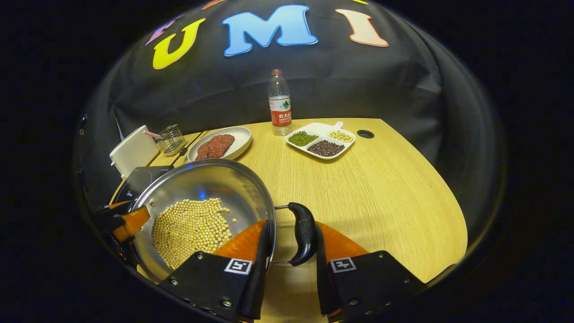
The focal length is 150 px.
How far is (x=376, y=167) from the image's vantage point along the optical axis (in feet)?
0.892

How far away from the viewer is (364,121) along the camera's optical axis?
45.7cm

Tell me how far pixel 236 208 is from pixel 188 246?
11.4 cm

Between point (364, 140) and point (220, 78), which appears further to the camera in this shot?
point (220, 78)

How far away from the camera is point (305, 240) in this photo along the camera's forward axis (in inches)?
4.12

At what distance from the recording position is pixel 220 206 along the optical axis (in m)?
0.207

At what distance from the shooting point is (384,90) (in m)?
0.393

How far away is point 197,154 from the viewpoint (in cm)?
37.6

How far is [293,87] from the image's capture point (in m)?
0.449

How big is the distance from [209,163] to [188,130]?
0.542m

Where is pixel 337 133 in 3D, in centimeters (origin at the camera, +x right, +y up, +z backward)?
(14.0, 9.8, -37.8)

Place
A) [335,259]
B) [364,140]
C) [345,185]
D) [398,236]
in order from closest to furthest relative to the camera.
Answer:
[335,259] < [398,236] < [345,185] < [364,140]

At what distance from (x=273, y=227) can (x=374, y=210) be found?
17.0 centimetres

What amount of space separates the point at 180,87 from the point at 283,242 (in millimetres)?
751

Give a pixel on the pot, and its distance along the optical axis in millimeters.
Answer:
[210,188], 221 millimeters

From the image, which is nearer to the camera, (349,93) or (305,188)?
(305,188)

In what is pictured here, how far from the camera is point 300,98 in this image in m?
0.474

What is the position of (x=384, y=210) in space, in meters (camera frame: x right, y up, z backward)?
(0.160, -0.085, -0.187)
